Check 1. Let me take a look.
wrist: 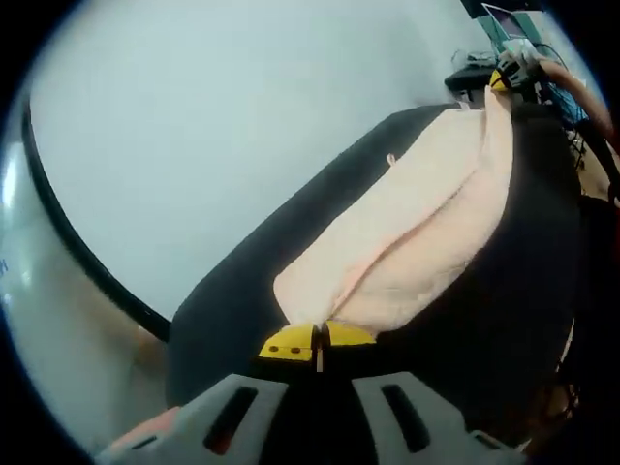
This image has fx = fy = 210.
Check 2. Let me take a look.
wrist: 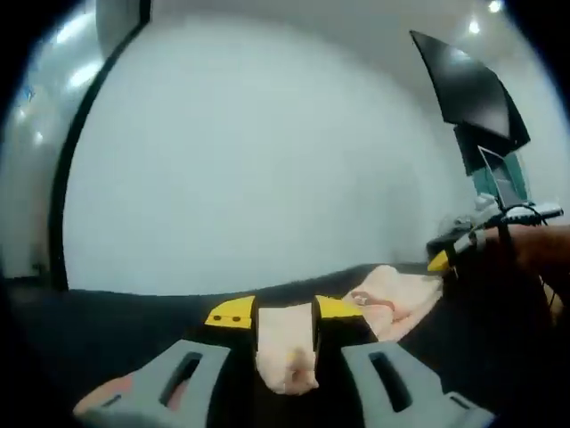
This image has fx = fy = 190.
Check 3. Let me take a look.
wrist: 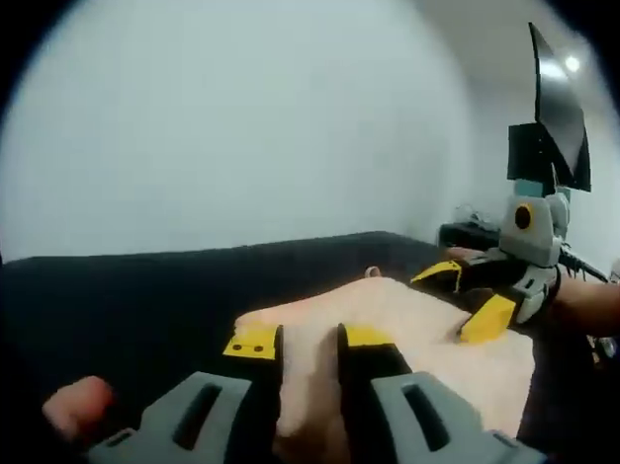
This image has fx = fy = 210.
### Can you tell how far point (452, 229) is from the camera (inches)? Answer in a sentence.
The depth is 41.8 inches.

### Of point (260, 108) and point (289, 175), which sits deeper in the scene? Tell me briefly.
Looks like point (289, 175).

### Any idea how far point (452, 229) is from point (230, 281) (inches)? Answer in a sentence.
It's about 49.7 inches.

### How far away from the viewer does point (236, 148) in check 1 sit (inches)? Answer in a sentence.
Its depth is about 21.0 inches.

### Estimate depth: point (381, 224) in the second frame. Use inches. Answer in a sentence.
I'd say 33.3 inches.

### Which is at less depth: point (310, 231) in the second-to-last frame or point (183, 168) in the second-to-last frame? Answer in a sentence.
Point (183, 168) in the second-to-last frame is nearer the lens.

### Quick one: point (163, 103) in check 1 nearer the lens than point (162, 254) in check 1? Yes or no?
yes

